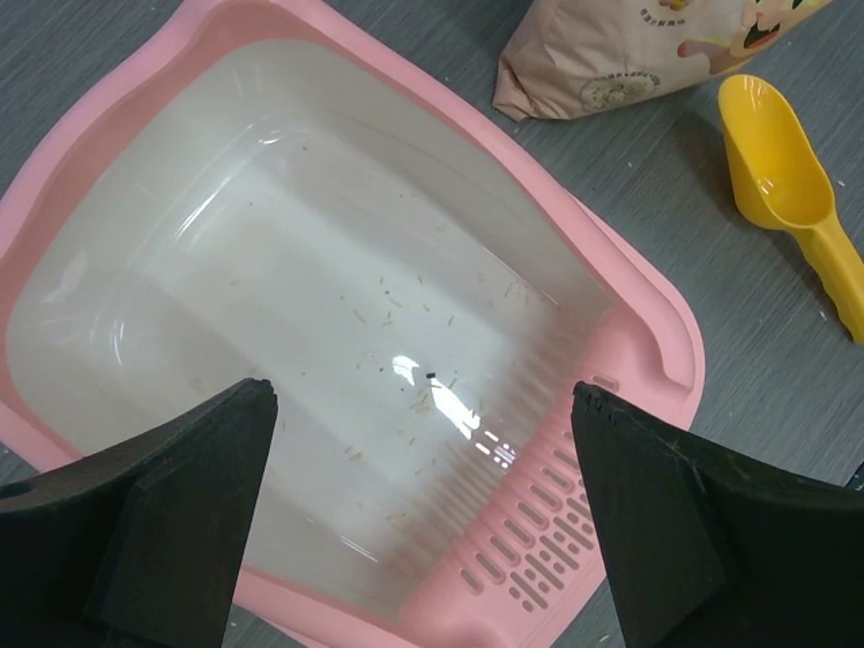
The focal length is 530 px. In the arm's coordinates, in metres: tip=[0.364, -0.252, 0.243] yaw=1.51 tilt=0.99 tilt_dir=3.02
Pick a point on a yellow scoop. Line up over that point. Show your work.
Yellow scoop: at (780, 185)
Going straight down, the gripper lands at: (396, 387)
Gap right in the picture ≈ 0.287 m
Gap up in the picture ≈ 0.150 m
Picture right, in the arm's axes = (cos(yaw), sin(yaw)) = (cos(1.51), sin(1.51)) = (0.061, 0.998)
Picture up, in the arm's axes = (-sin(yaw), cos(yaw)) = (-0.998, 0.061)
Move = gap right × picture right + gap up × picture up = 0.287 × (0.061, 0.998) + 0.150 × (-0.998, 0.061) = (-0.132, 0.296) m
New position = tip + move = (0.364, -0.252) + (-0.132, 0.296) = (0.232, 0.044) m
Distance to move = √((-0.132)² + 0.296²) = 0.324 m
Already lined up (within 0.02 m)? 0.324 ≥ 0.02, so no
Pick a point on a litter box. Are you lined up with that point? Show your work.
Litter box: at (267, 201)
Going straight down, the gripper lands at: (396, 387)
Gap right in the picture ≈ -0.091 m
Gap up in the picture ≈ 0.129 m
Picture right, in the arm's axes = (cos(yaw), sin(yaw)) = (cos(1.51), sin(1.51)) = (0.061, 0.998)
Picture up, in the arm's axes = (-sin(yaw), cos(yaw)) = (-0.998, 0.061)
Move = gap right × picture right + gap up × picture up = -0.091 × (0.061, 0.998) + 0.129 × (-0.998, 0.061) = (-0.134, -0.083) m
New position = tip + move = (0.364, -0.252) + (-0.134, -0.083) = (0.230, -0.335) m
Distance to move = √((-0.134)² + (-0.083)²) = 0.158 m
Lined up (within 0.02 m)? 0.158 ≥ 0.02, so no
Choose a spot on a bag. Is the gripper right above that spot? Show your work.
Bag: at (581, 57)
Going straight down, the gripper lands at: (396, 387)
Gap right in the picture ≈ 0.111 m
Gap up in the picture ≈ 0.203 m
Picture right, in the arm's axes = (cos(yaw), sin(yaw)) = (cos(1.51), sin(1.51)) = (0.061, 0.998)
Picture up, in the arm's axes = (-sin(yaw), cos(yaw)) = (-0.998, 0.061)
Move = gap right × picture right + gap up × picture up = 0.111 × (0.061, 0.998) + 0.203 × (-0.998, 0.061) = (-0.196, 0.123) m
New position = tip + move = (0.364, -0.252) + (-0.196, 0.123) = (0.168, -0.129) m
Distance to move = √((-0.196)² + 0.123²) = 0.231 m
Lined up (within 0.02 m)? 0.231 ≥ 0.02, so no
